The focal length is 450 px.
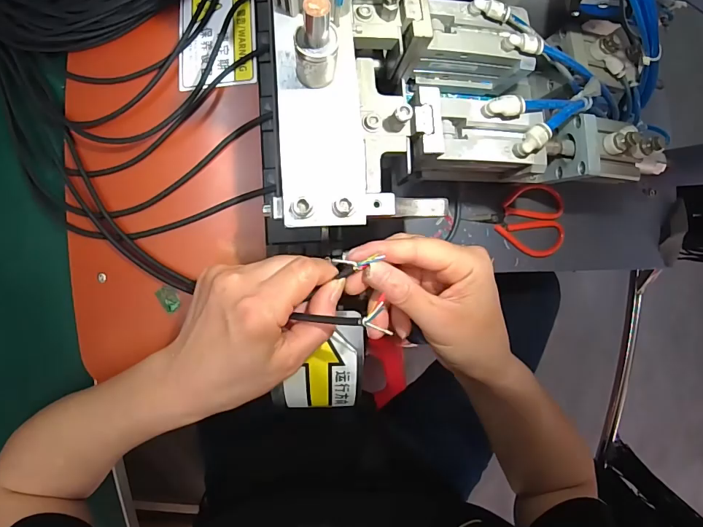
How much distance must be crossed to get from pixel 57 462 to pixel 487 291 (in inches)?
11.65

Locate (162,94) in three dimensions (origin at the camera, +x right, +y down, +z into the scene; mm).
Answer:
(-126, -120, 276)

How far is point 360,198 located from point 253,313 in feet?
0.255

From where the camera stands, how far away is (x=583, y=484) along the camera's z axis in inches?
12.90

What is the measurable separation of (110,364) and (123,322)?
36mm

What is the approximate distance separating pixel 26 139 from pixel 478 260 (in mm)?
337

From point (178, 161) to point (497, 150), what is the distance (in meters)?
0.208

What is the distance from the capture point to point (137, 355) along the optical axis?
293 millimetres

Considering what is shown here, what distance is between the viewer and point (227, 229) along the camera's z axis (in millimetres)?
291

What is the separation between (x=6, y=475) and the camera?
0.221m

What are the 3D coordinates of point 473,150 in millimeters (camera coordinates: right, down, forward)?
(76, -69, 265)

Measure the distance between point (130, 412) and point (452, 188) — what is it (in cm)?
34.4

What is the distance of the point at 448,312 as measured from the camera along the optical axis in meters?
0.260

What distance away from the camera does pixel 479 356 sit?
264 millimetres

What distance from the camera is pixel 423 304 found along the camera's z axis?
0.855 ft

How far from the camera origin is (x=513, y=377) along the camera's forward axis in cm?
27.7

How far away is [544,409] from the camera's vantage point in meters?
0.303

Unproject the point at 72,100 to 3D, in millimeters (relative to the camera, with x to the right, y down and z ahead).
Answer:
(-200, -127, 271)
